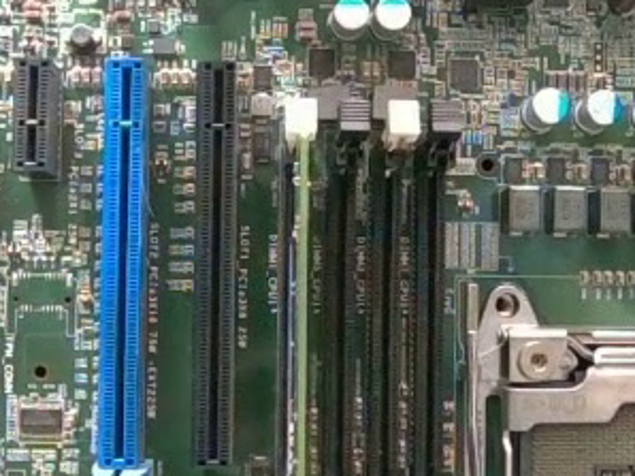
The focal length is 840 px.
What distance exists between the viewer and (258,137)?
197 millimetres

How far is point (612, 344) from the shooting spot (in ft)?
0.644

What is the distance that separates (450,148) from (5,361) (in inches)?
4.39

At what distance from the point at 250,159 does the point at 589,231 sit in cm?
8.1

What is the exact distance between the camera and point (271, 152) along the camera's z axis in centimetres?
19.6

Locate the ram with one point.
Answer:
(303,346)

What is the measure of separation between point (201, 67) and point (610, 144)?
3.84 inches

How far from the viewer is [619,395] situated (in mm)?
192

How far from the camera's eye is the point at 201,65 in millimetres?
188

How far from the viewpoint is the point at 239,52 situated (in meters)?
0.198

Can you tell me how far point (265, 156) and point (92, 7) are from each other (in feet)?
0.176

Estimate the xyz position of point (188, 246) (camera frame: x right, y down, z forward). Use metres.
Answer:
(-0.030, 0.002, 0.194)

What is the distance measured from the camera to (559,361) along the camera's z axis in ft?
0.639

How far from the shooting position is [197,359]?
0.188 meters

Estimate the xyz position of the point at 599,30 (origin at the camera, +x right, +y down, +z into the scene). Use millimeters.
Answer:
(67, -49, 206)
